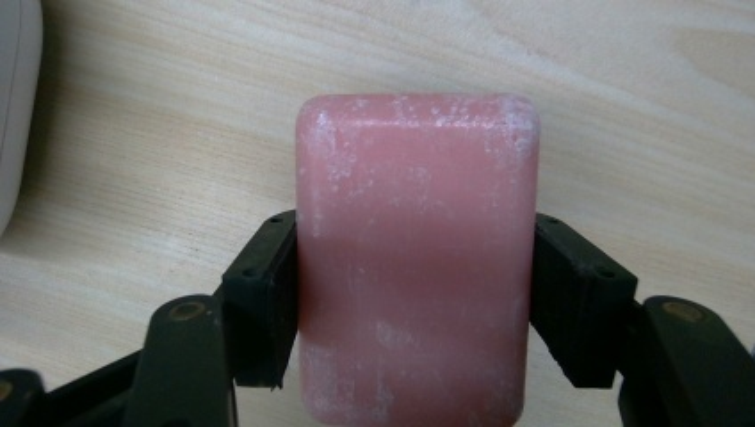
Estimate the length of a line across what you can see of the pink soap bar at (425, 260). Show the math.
True size ≈ 4.9 cm
Edge pixels: (300, 260), (529, 260)
Size in the image = 529 - 300 = 229 px
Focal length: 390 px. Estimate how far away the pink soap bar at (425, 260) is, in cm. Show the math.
Distance from the camera = focal length × true size / size in the image = 390 × 4.9 / 229 = 8.3 cm
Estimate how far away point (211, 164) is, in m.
0.14
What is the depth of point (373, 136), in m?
0.08
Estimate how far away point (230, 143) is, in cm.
13.8
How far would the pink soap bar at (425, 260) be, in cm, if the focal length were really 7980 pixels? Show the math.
Distance from the camera = focal length × true size / size in the image = 7980 × 4.9 / 229 = 170.8 cm
